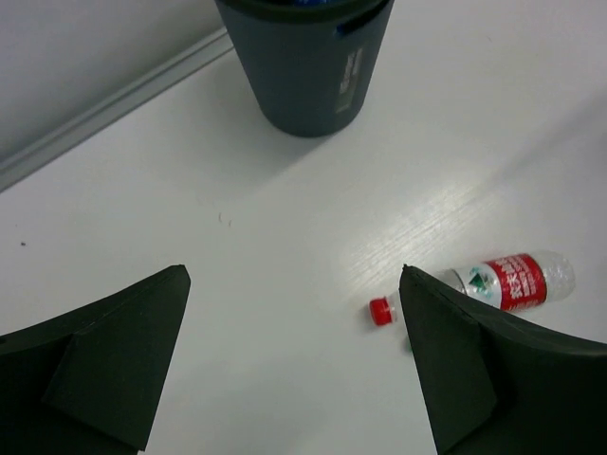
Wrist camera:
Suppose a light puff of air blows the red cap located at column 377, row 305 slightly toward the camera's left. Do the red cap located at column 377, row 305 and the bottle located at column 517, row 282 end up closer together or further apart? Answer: further apart
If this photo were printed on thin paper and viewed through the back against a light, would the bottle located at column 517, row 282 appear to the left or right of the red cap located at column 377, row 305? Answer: left
